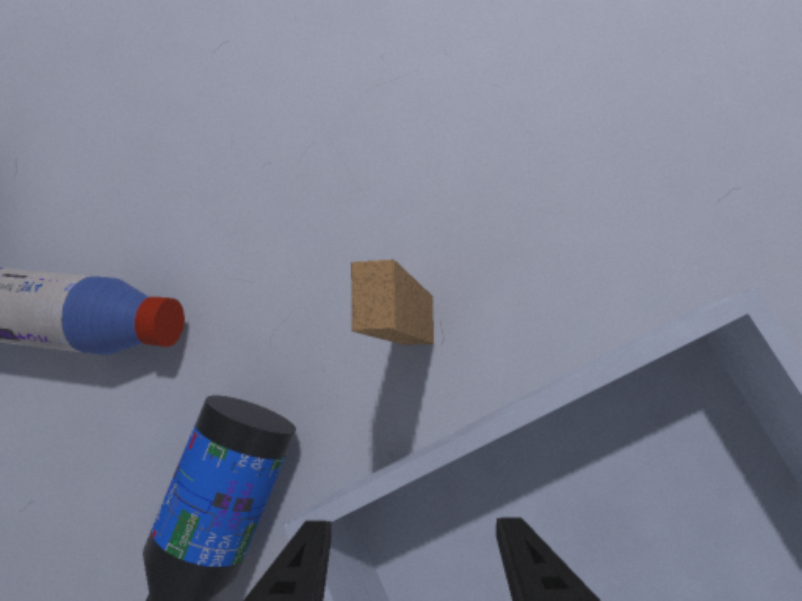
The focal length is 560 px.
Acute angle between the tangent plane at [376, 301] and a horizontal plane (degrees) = 0
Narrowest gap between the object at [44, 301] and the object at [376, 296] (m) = 0.138
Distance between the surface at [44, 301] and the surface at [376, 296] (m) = 0.228
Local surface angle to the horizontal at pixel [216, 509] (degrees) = 28
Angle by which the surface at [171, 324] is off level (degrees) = 90
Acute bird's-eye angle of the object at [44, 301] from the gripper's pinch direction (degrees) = 7
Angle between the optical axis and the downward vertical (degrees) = 14
